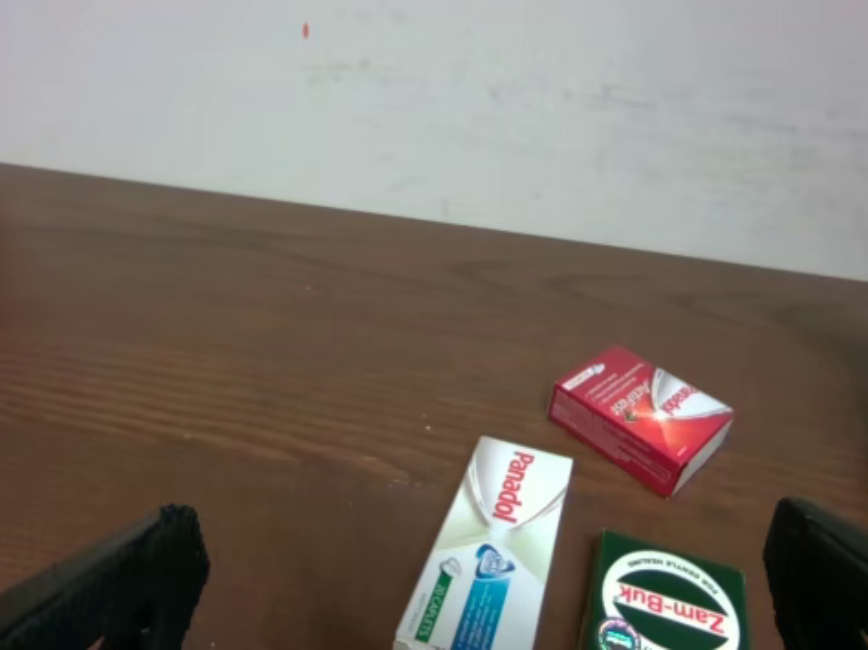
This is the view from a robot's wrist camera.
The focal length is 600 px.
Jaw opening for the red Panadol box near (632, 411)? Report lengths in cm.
8.8
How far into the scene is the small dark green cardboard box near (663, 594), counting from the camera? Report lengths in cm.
25.0
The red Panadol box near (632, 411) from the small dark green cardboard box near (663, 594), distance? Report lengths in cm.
11.3
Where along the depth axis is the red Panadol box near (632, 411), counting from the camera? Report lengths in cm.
34.3
